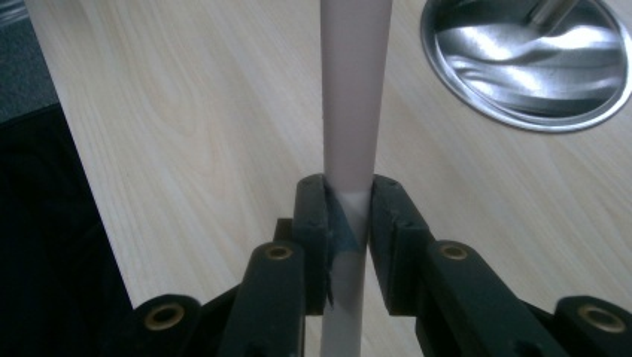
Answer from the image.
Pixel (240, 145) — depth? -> About 18.8 cm.
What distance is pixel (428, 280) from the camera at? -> About 6.8 cm.
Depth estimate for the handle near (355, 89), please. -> About 7.2 cm.
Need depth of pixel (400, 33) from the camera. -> About 21.7 cm.
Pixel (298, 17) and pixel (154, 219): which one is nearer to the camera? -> Pixel (154, 219).
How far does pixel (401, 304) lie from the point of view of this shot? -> About 7.7 cm.
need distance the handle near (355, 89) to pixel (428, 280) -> About 4.4 cm.
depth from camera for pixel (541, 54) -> About 21.3 cm.
